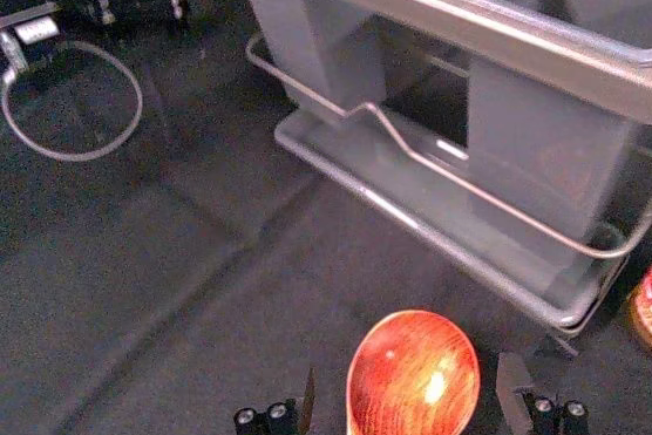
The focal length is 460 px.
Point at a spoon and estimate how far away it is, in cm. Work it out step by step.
Location: (413, 381)
Opposite edges: (348, 391), (477, 399)
Apparent span = √((477 - 348)² + (399 - 391)²) = 129 px
Physical span ≈ 6.1 cm
Depth = focal length · physical span / apparent span = 460 · 6.1 / 129 = 21.8 cm
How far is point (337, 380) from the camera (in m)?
0.249
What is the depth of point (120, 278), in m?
0.304
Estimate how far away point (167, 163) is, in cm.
35.3
